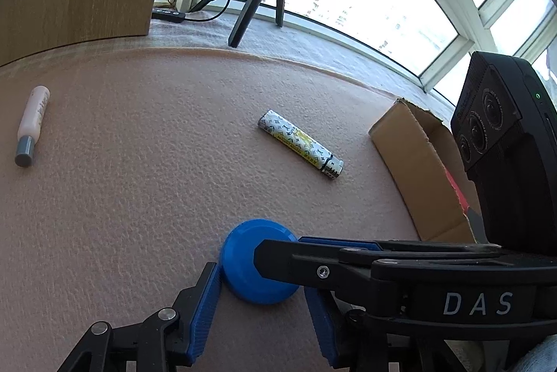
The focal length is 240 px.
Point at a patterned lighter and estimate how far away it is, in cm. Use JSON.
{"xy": [300, 145], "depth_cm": 19.8}
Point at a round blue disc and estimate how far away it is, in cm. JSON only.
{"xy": [247, 271], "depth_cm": 12.7}
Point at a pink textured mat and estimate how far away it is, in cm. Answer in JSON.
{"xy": [128, 183], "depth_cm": 13.6}
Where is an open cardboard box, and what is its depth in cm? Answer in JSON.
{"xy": [416, 160], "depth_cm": 22.0}
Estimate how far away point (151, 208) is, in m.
0.136
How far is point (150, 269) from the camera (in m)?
0.120
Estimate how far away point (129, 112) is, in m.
0.161
